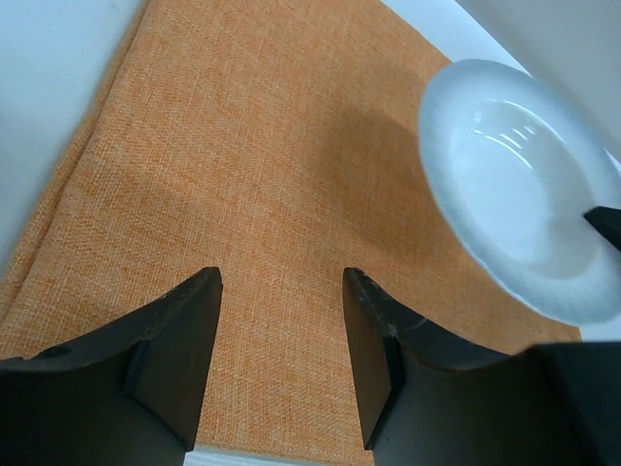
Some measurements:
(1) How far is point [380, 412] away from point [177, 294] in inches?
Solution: 2.4 inches
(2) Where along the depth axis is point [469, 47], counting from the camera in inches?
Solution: 18.3 inches
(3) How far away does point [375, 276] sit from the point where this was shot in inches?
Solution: 11.2 inches
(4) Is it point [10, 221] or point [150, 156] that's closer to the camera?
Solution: point [10, 221]
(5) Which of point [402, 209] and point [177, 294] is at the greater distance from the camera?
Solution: point [402, 209]
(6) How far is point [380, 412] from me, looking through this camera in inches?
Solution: 3.6 inches
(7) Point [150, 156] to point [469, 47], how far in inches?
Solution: 15.9 inches
